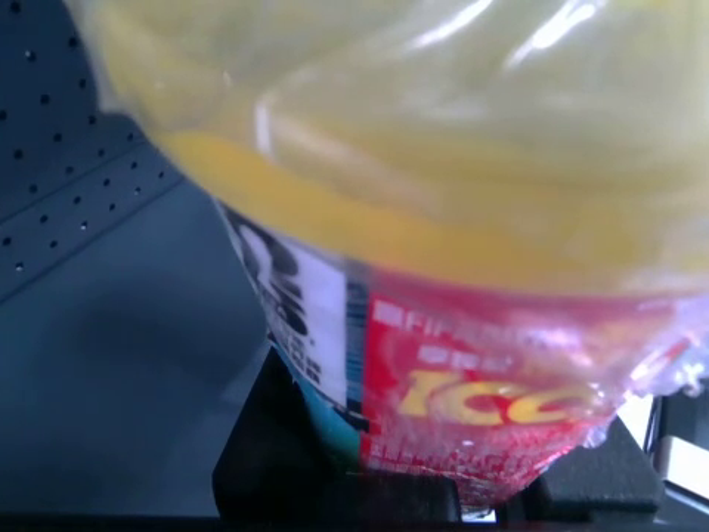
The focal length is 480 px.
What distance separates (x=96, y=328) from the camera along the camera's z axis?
0.313 meters

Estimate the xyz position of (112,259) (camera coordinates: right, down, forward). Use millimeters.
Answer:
(-173, -5, 352)

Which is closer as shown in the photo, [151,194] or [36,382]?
[36,382]

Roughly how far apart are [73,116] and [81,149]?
24mm

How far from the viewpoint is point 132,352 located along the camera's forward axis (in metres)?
0.309

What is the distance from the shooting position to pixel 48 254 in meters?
0.328

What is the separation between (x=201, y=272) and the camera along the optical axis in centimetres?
36.4

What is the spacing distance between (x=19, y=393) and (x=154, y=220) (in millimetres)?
157

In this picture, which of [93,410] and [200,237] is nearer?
[93,410]

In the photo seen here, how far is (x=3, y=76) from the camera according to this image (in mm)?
250

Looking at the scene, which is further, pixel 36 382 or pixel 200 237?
pixel 200 237

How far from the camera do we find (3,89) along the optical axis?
0.253 metres

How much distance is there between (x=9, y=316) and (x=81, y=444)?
0.102 meters

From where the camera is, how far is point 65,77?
280 mm

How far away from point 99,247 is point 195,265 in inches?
2.67

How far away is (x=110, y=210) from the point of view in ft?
1.179

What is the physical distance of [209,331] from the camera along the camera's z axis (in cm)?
33.3

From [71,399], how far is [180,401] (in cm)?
5.9

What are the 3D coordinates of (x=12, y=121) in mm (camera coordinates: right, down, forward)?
(-184, -78, 265)

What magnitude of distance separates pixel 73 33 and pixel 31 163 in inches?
3.06

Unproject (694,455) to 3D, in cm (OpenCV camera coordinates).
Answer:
(31.6, 17.6, 43.2)
